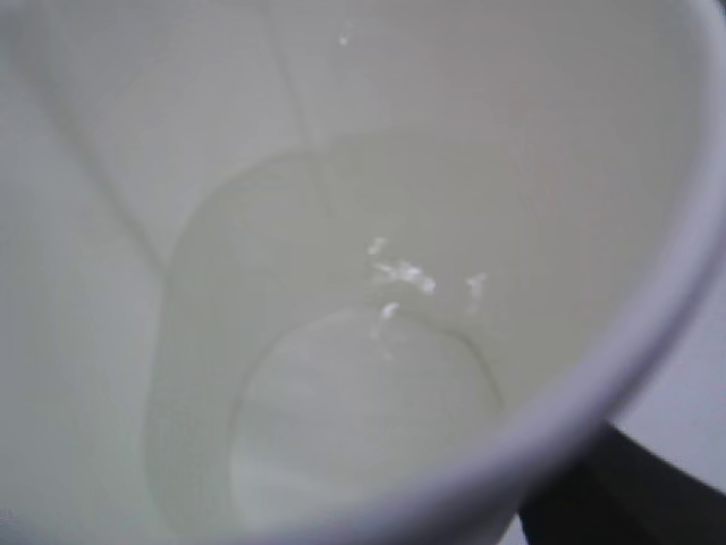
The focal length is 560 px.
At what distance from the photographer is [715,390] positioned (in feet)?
0.922

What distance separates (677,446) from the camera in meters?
0.266

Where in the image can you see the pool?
(363,433)

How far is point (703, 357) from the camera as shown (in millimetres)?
295
